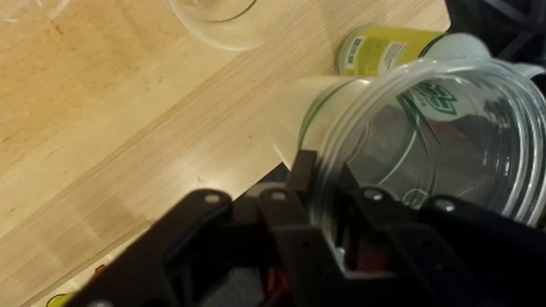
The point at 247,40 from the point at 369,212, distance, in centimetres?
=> Best guess: 29.6 centimeters.
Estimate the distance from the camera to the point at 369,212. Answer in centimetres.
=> About 12.1 centimeters from the camera.
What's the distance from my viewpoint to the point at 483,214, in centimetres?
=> 12.1 centimeters, roughly.
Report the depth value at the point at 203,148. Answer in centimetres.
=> Estimated at 40.0 centimeters.
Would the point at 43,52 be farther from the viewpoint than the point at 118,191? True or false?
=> false
